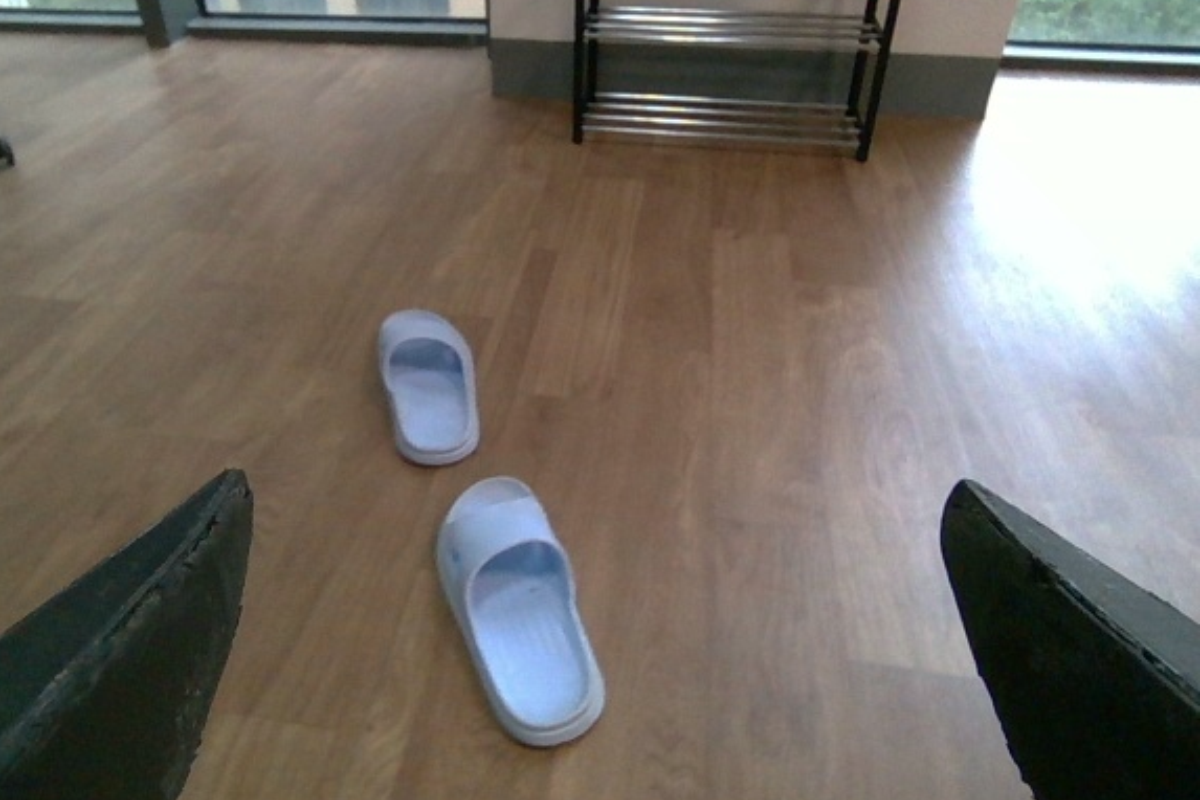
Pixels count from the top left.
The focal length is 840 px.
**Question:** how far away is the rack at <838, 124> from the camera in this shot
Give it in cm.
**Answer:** 166.3 centimeters

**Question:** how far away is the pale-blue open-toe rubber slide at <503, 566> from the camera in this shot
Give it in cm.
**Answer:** 70.7 centimeters

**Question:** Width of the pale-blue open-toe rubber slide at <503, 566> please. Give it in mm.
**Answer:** 96 millimeters

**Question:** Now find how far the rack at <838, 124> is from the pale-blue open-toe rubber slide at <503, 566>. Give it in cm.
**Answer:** 129.4 centimeters

